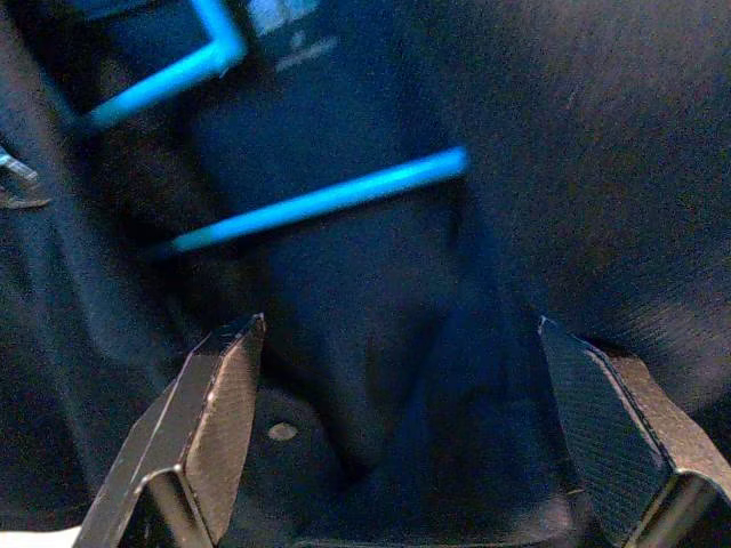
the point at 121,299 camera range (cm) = 11.1
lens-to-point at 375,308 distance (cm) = 13.9
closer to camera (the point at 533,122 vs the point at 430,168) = point at 533,122
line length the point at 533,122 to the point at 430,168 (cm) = 3.0
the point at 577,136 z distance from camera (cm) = 7.6
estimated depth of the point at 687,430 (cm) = 6.9
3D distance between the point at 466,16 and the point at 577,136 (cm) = 2.6
